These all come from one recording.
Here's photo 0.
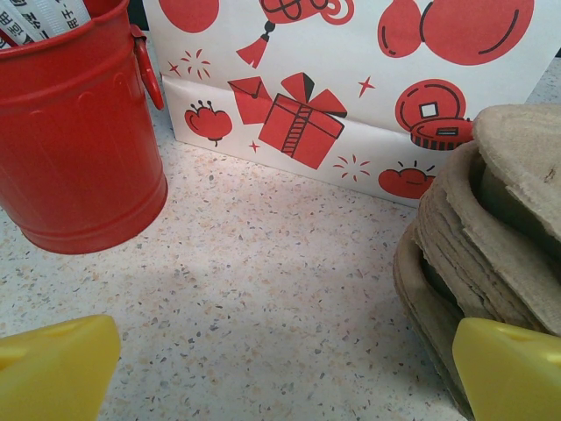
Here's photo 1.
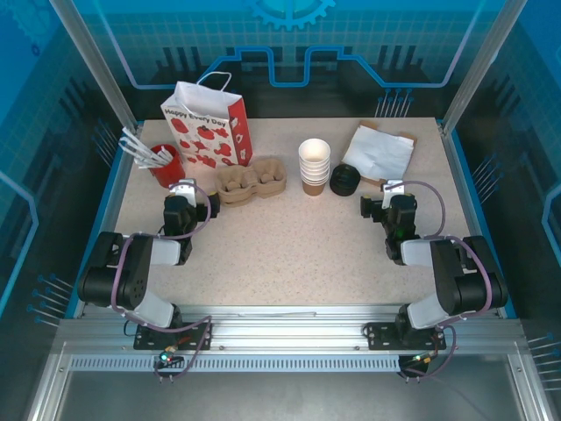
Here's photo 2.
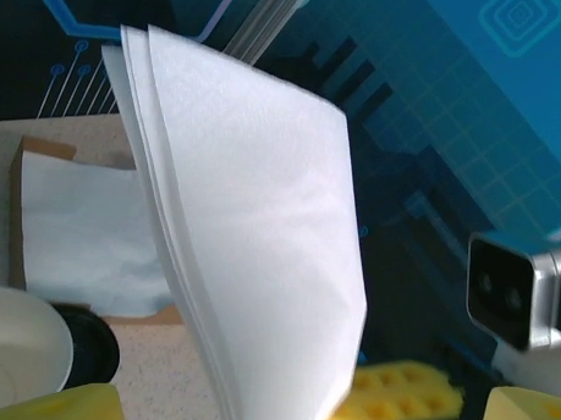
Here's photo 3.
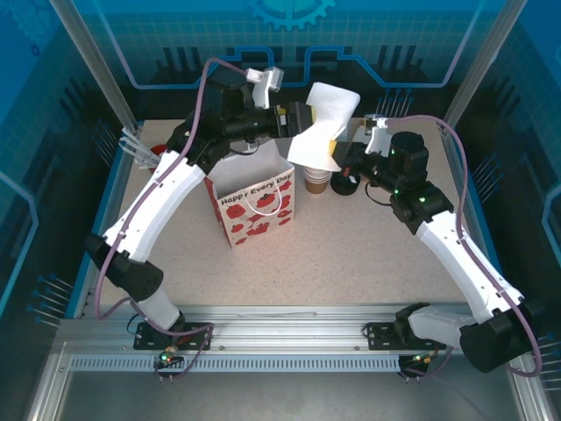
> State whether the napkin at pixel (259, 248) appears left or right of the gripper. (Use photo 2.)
left
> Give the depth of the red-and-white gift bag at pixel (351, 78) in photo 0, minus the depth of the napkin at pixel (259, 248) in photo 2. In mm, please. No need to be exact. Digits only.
47
